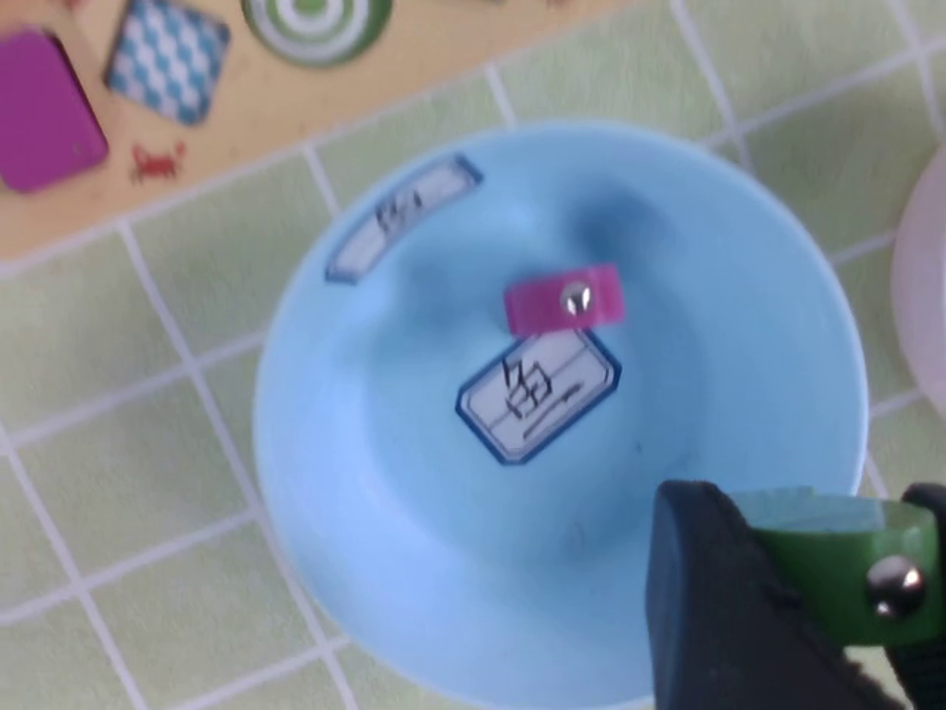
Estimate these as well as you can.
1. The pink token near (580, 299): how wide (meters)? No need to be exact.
0.01 meters
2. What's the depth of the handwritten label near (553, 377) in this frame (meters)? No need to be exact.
0.22 meters
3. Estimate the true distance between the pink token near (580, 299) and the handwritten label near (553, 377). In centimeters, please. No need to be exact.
4 centimeters
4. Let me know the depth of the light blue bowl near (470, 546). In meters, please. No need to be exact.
0.22 meters
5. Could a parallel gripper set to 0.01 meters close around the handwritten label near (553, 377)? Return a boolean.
False
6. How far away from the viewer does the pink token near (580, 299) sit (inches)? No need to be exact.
7 inches
